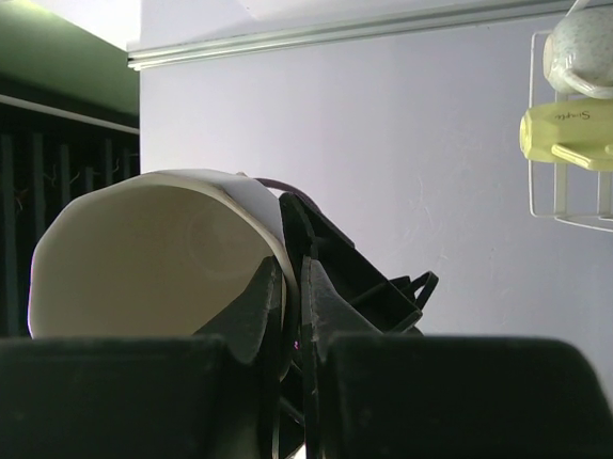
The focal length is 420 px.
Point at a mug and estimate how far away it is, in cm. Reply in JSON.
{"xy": [595, 48], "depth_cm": 46.6}
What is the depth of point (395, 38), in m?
0.789
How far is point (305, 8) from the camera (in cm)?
75.3
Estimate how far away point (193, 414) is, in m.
0.035
